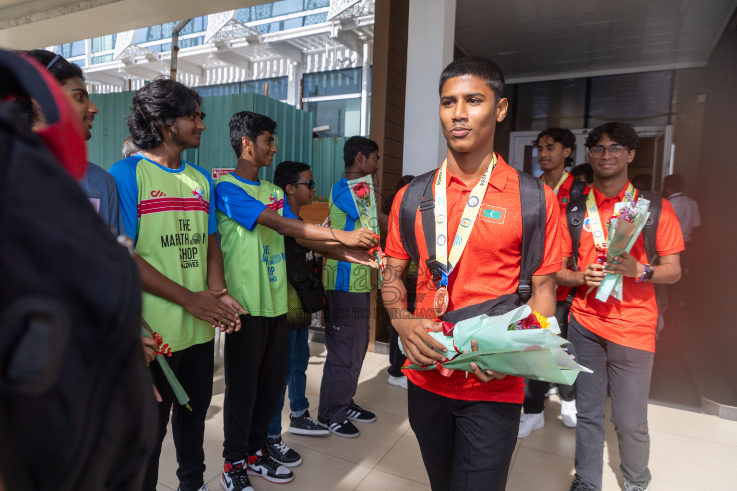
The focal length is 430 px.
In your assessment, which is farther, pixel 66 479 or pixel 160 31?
pixel 160 31

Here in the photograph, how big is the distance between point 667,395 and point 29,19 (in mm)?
10078

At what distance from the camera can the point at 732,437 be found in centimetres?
342

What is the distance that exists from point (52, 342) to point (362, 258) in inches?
87.6

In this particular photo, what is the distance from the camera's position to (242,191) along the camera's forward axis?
246 cm

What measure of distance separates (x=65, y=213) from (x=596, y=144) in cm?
289

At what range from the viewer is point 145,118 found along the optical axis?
2.05 metres

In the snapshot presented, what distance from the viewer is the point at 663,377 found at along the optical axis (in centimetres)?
460

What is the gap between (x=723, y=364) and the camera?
4.39 metres

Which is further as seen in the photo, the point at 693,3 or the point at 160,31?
the point at 160,31

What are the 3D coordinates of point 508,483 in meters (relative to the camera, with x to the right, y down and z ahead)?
(0.89, 1.52, 2.72)

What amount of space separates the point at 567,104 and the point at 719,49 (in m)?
2.57

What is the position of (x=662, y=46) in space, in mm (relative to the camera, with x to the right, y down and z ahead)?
(4849, -3284, 7035)

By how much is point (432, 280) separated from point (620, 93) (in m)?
8.41

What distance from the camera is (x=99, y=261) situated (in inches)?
18.2

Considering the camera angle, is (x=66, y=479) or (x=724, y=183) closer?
(x=66, y=479)

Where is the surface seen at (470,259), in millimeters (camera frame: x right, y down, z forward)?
(384, 53, 1609)

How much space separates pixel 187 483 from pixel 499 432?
166 centimetres

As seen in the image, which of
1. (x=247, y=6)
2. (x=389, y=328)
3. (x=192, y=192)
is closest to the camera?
(x=192, y=192)

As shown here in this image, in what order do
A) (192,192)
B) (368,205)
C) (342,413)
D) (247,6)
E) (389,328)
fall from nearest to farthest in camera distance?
1. (192,192)
2. (368,205)
3. (342,413)
4. (389,328)
5. (247,6)

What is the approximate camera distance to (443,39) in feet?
14.4

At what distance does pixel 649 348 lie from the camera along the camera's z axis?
2359 millimetres

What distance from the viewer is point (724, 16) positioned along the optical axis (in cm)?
588
